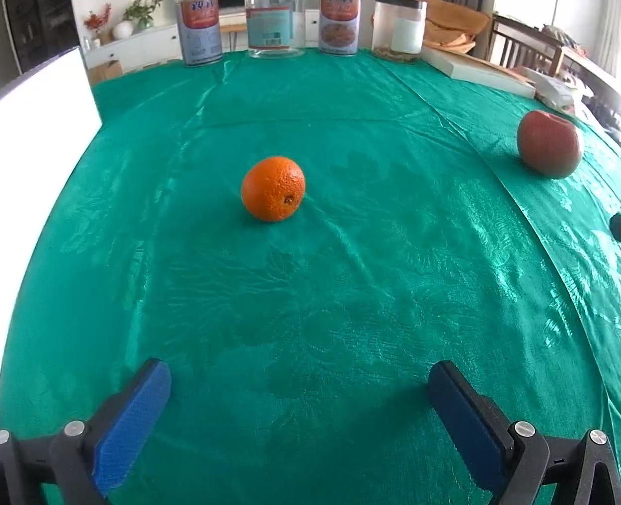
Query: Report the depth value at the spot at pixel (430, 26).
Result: ~161.3 centimetres
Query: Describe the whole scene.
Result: A table covered with a shiny green cloth holds an orange near the middle and a red apple off to the right. Cans and clear containers stand along the far edge, with a room and furniture behind them. Two dark gripper fingers with blue pads reach in from the bottom.
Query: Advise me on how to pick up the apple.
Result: Grip it gently to avoid bruising
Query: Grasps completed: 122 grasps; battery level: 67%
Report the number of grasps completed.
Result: 122 grasps
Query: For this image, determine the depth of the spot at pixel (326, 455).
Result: ~9.0 centimetres
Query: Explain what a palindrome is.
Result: A palindrome is a word or phrase that reads the same forwards and backwards, such as "level".
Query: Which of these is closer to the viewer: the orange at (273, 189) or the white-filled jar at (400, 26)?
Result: the orange
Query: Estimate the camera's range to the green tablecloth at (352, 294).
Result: ~13.4 centimetres
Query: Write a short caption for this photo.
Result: Fruit on a green-covered table
